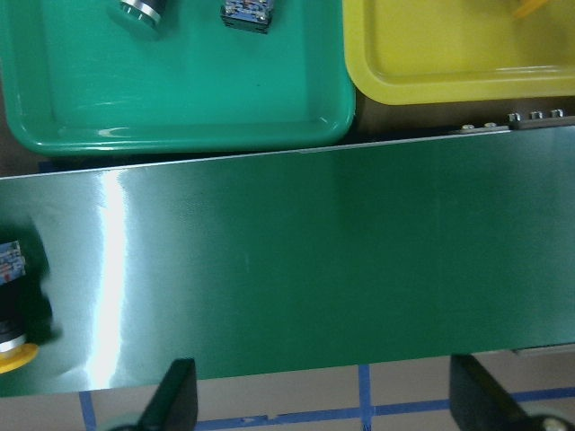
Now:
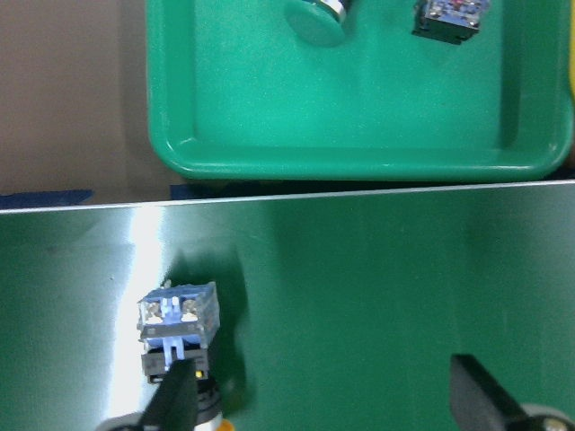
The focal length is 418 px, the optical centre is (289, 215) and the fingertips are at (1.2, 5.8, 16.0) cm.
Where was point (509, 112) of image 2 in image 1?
[313, 89]
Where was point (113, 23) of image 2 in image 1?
out of view
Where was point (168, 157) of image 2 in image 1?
[22, 139]
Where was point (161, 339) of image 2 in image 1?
out of view
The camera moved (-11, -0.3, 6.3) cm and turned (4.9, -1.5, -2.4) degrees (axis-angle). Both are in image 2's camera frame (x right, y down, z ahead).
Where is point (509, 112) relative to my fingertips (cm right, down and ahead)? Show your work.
In image 1: (313, 89)
Lens distortion: small
Corrected for the turn = (313, 89) rotated by (-4.9, 1.5, 2.4) degrees = (328, 128)
Shift in x = 328 − 509 = -181 px
Pixels from centre = 328 − 289 = 39 px
Depth = (focal length × move right − pixels from centre × move ahead) ÷ shift = (418 × (-11) − 39 × 6.3) ÷ (-181) = (-4598 − 245.7) ÷ (-181) = -4843.7 ÷ (-181) = 26.8 cm
Right of the camera = (x − centre x) × depth ÷ focal length = (509 − 289) × 26.8 ÷ 418 = 14.1 cm
Down from the camera = (y − centre y) × depth ÷ focal length = (112 − 215) × 26.8 ÷ 418 = -6.6 cm
Offset = (right, down, depth) − fingertips = (14.1, -6.6, 26.8) − (1.2, 5.8, 16.0) = (12.9, -12.4, 10.8) cm
Between the fingers? no
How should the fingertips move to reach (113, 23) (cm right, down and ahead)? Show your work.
In image 1: out of view, so can't triangulate
Depth by eye ≈ 26.8 cm
Right of the camera = (x − centre x) × depth ÷ focal length = (113 − 289) × 26.8 ÷ 418 = -11.3 cm
Down from the camera = (y − centre y) × depth ÷ focal length = (23 − 215) × 26.8 ÷ 418 = -12.3 cm
Offset = (right, down, depth) − fingertips = (-11.3, -12.3, 26.8) − (1.2, 5.8, 16.0) = (-12.5, -18.1, 10.8) cm
Between the fingers? no
